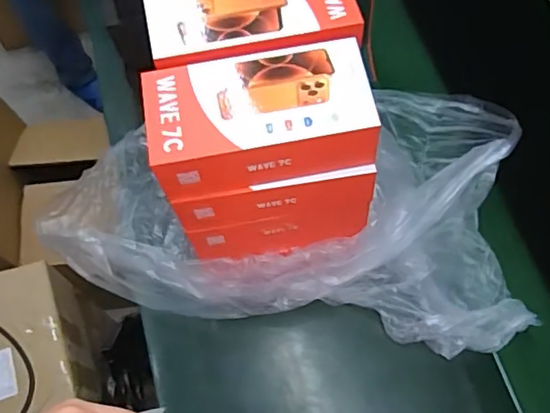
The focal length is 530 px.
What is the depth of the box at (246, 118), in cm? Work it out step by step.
Opposite edges: (146, 139), (374, 101)
Physical size ≈ 19.4 cm
Size in the image = √((374 - 146)² + (139 - 101)²) = 231 px
Distance = focal length × physical size / size in the image = 530 × 19.4 / 231 = 44.5 cm
